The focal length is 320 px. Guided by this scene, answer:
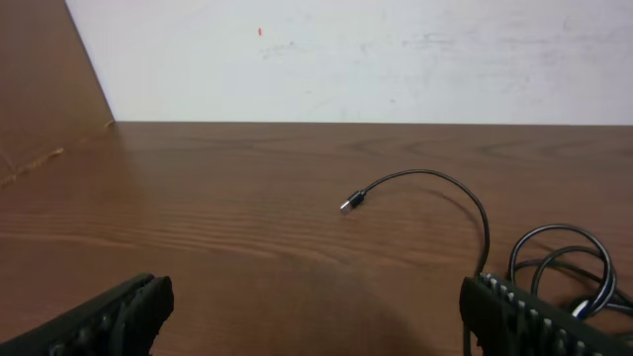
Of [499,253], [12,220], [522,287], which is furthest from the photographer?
[12,220]

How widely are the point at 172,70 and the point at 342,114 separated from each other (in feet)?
1.10

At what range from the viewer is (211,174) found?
1.564ft

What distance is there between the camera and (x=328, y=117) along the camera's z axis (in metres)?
0.61

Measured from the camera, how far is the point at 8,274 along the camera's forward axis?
0.33 metres

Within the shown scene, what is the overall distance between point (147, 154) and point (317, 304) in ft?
1.37

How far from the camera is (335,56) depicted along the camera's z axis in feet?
1.81

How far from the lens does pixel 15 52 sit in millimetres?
498

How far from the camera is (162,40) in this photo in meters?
0.58

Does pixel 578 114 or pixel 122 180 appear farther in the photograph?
pixel 578 114

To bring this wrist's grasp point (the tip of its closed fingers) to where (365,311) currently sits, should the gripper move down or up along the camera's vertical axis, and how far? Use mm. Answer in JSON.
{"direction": "down", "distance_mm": 80}

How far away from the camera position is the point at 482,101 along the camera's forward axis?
0.56 meters

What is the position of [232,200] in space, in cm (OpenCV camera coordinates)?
(-11.1, 2.8, 41.7)

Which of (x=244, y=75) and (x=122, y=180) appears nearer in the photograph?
(x=122, y=180)

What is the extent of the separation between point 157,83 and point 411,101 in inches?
19.20

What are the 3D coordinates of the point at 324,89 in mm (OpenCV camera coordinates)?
(11, -162, 586)

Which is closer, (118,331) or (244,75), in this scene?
(118,331)

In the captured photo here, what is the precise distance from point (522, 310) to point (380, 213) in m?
0.31

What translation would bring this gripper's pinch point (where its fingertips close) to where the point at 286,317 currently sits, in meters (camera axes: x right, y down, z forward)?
(-0.026, 0.084, 0.175)

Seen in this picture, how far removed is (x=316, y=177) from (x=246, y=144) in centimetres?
16.8

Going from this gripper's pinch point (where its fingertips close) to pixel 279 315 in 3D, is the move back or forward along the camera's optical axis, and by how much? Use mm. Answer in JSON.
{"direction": "forward", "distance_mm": 177}

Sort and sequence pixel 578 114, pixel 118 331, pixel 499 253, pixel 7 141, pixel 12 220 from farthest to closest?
pixel 578 114 > pixel 7 141 > pixel 12 220 > pixel 499 253 > pixel 118 331

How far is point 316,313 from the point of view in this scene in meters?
0.27

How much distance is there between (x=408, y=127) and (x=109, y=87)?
0.60m

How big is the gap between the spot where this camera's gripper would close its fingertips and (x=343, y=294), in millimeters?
205

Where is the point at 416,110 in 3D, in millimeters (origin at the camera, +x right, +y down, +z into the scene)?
(178, -124, 584)

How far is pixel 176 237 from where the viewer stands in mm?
361
